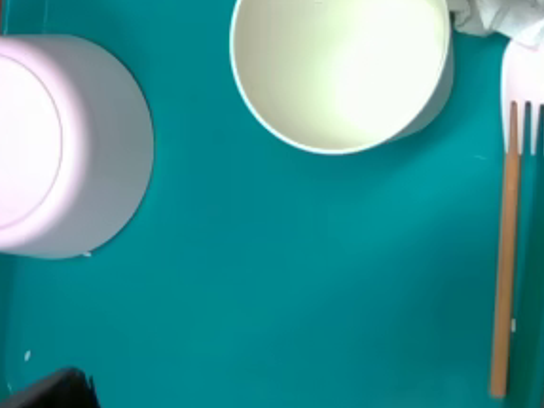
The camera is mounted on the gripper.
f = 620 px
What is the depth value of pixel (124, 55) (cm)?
Depth: 33.8 centimetres.
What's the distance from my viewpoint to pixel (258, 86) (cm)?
Around 22.2 centimetres.
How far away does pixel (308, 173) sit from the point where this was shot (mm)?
296 millimetres from the camera.
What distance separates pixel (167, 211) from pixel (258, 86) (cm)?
Best guess: 12.6 centimetres.
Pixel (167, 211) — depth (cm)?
About 33.0 centimetres from the camera.
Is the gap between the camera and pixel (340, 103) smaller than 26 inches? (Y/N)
Y
